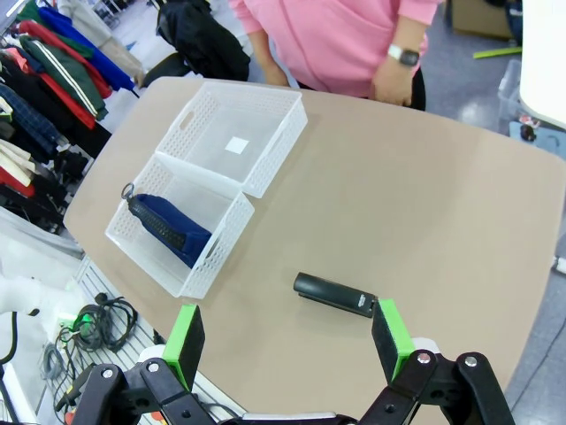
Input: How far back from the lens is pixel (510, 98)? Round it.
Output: 52 inches
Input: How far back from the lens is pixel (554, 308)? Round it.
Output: 38 inches
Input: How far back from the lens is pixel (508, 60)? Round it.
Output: 58 inches
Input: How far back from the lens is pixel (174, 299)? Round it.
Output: 23 inches
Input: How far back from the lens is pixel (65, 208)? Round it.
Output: 102 inches
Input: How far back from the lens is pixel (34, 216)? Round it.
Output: 85 inches
